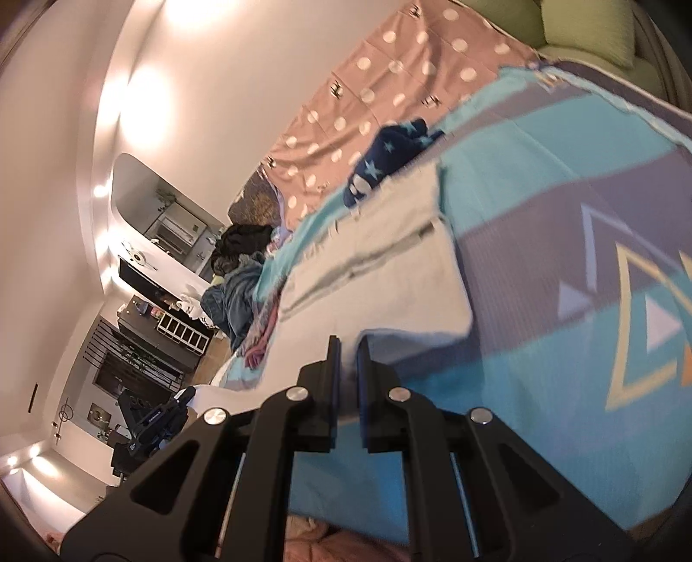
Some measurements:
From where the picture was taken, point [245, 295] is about 1166 millimeters away.
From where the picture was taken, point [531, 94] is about 378 millimeters away.
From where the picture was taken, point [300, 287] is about 588 millimeters away.
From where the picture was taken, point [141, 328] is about 3562 millimeters away.
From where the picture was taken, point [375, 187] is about 718 millimeters away.
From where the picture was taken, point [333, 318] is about 412 millimeters away.
